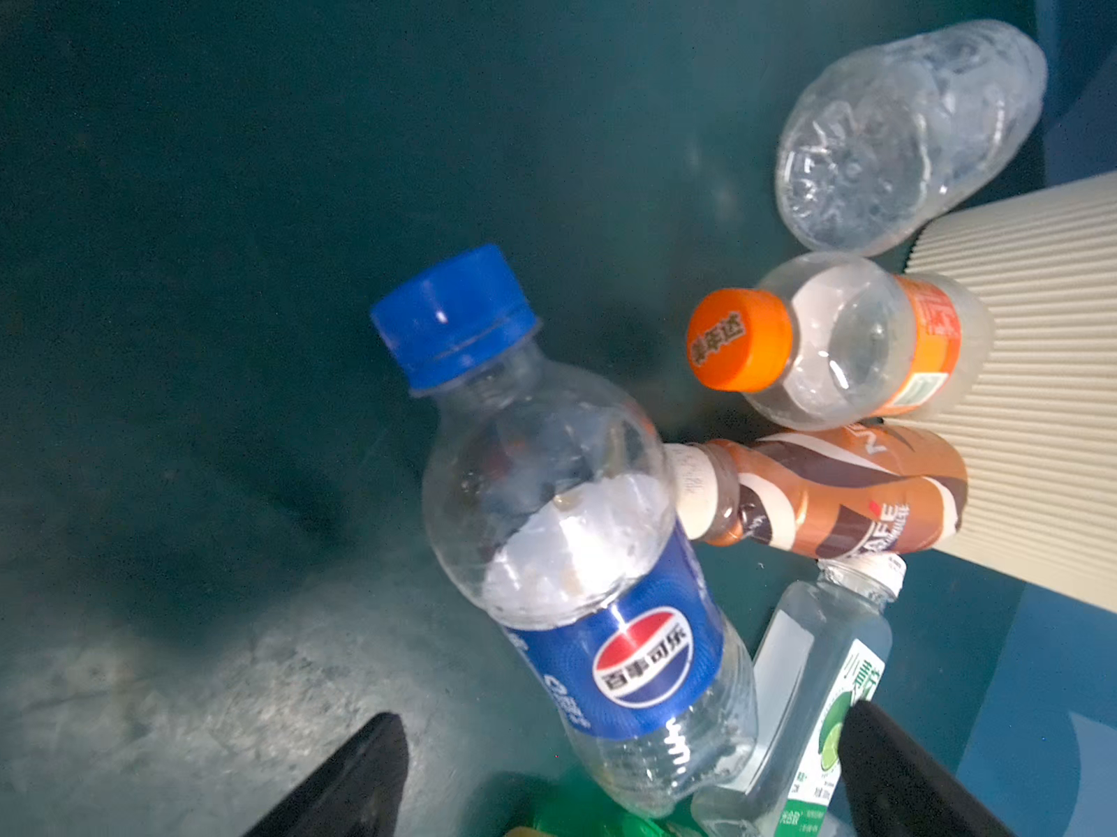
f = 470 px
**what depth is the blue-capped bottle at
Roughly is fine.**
10 centimeters

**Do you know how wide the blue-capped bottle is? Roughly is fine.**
5 centimeters

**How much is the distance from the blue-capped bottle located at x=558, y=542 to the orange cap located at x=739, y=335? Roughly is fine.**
8 centimeters

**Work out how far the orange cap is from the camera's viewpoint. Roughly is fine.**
14 centimeters

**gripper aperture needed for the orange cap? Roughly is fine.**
3 centimeters

